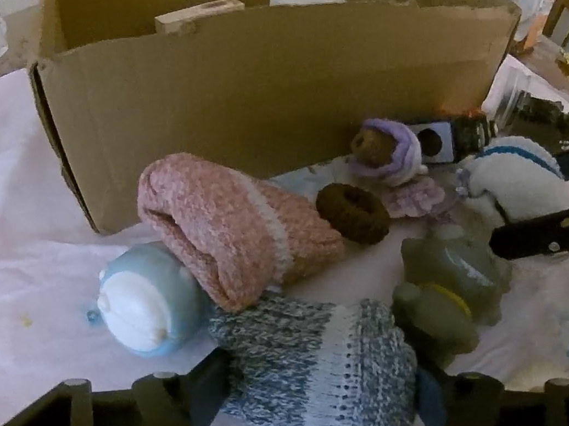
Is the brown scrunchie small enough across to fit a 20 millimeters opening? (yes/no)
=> no
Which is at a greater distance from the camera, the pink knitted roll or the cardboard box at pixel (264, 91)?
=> the cardboard box
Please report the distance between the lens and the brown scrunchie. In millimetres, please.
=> 198 millimeters
